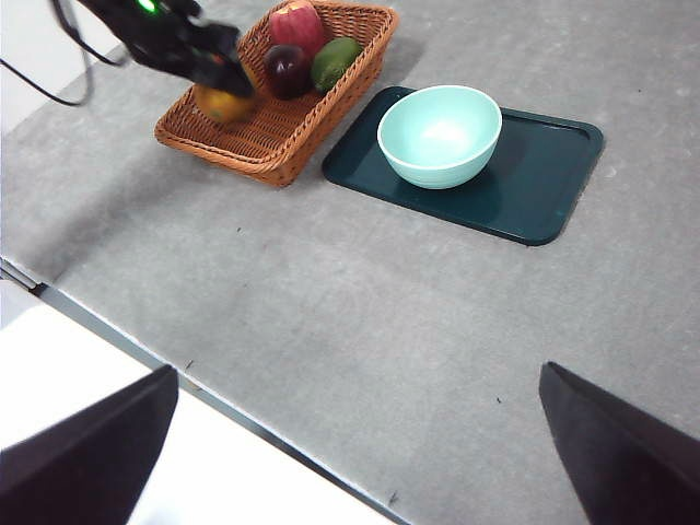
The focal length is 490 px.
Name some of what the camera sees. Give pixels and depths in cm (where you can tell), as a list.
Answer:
- bowl [441, 133]: 52.8 cm
- plate [536, 186]: 48.7 cm
- basket [275, 153]
- red fruit [298, 21]: 61.7 cm

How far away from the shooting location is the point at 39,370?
48.4cm

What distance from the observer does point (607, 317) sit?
1.314 ft

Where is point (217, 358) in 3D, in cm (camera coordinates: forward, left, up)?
(45.3, 13.0, -8.9)

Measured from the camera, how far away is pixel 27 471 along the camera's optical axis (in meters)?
0.08

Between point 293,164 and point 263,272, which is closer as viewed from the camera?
point 263,272

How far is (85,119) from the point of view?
72.6 centimetres

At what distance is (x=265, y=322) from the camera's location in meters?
0.46

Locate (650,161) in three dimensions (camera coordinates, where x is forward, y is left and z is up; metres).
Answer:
(0.479, -0.281, 0.097)

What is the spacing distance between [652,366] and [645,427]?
334 mm

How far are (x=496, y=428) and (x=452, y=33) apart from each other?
20.50 inches

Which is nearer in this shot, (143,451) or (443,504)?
(143,451)

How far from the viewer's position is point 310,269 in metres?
0.49

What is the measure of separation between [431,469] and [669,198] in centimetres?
32.4

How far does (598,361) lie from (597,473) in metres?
0.32

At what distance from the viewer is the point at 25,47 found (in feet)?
2.45

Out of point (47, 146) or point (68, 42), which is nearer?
point (47, 146)

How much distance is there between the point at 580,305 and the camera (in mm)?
411
